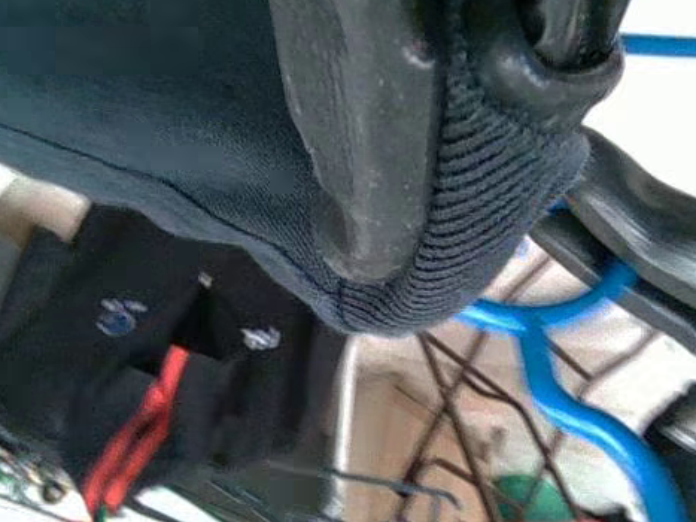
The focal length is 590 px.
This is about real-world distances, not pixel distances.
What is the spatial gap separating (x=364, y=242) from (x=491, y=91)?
0.023 metres

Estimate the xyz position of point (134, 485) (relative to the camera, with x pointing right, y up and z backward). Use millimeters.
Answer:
(-238, -250, -660)

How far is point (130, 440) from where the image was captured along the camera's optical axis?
67.8 centimetres

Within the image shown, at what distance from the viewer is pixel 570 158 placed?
6.8 centimetres

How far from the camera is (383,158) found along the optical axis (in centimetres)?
6.5

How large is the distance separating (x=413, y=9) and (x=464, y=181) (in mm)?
20

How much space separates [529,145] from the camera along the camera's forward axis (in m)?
0.065

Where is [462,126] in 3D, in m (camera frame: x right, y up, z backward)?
(0.012, 0.015, -0.065)

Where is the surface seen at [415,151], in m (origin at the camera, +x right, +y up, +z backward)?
(0.007, 0.012, -0.065)

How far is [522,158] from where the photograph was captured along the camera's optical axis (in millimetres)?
65

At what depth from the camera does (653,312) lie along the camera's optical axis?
197 millimetres

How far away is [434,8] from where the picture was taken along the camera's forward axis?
0.067 m

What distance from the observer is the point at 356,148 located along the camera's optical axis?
0.066m

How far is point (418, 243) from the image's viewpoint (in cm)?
7.4

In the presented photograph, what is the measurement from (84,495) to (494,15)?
2.332 feet

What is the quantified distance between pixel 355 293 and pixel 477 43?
0.052 metres
